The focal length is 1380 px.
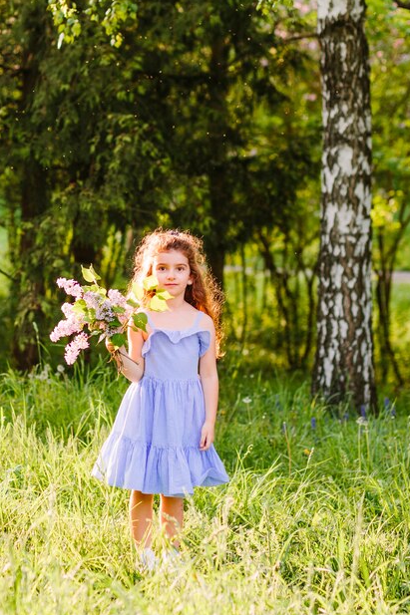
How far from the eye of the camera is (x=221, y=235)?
11.3 m

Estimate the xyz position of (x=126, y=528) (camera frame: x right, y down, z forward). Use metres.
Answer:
(-0.32, 0.90, 5.61)

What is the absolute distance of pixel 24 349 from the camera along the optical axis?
10638 mm

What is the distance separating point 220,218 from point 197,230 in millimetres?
785

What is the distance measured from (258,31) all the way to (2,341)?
11.5 feet

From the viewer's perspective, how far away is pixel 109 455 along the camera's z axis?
5488mm

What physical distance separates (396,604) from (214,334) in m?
1.57

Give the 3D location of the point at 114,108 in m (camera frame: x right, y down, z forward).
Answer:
(-0.66, -1.46, 10.09)

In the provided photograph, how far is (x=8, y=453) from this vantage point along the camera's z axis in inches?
266

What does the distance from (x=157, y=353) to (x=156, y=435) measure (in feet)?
1.09

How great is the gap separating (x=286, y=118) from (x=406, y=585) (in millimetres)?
8746

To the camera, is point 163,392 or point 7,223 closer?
point 163,392

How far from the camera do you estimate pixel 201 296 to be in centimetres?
588

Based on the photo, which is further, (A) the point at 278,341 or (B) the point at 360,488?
(A) the point at 278,341

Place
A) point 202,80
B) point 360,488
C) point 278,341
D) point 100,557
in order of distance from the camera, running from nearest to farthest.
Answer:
point 100,557
point 360,488
point 202,80
point 278,341

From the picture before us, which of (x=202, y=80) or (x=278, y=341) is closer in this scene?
(x=202, y=80)

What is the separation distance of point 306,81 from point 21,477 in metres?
7.99

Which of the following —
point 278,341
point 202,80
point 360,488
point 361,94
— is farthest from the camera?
point 278,341

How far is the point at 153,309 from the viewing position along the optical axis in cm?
508

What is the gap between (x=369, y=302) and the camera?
30.5 feet

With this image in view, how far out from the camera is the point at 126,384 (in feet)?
28.5

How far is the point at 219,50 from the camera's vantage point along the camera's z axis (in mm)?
11122

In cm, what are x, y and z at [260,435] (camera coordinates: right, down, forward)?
(31, 71, 772)
